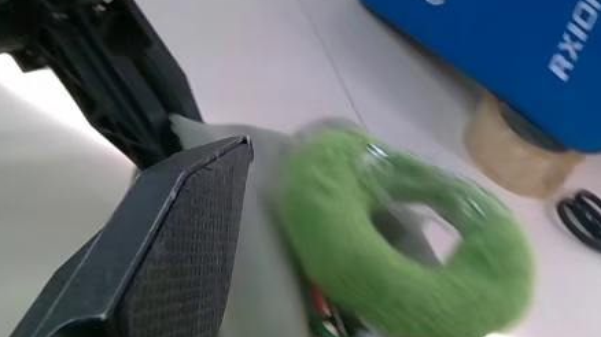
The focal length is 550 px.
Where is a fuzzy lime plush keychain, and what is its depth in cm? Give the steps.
Location: (343, 176)
Opposite edges: (280, 191), (526, 306)
Size in pixels = √((526 - 280)² + (306 - 191)²) = 272 px
Physical size ≈ 7.9 cm
Depth = focal length × physical size / size in pixels = 550 × 7.9 / 272 = 16.0 cm
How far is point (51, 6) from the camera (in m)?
0.174
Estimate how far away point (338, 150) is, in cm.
16.6
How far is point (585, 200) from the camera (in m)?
0.496
